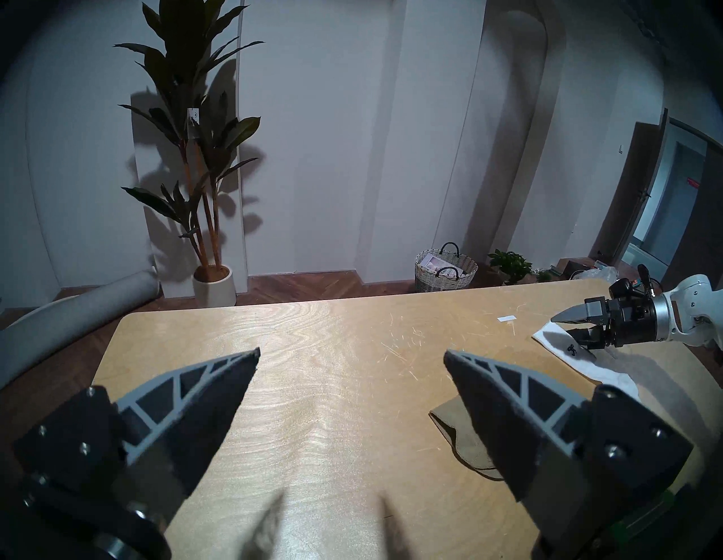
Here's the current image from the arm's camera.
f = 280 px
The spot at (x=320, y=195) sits 1.77m from the camera.
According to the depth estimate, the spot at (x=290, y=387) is 0.33m from the camera.
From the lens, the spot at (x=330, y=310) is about 0.47m away.
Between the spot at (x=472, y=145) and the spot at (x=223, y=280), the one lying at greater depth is the spot at (x=472, y=145).
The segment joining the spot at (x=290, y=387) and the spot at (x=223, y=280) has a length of 1.28m.
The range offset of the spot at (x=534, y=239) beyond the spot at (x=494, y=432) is 2.33m.
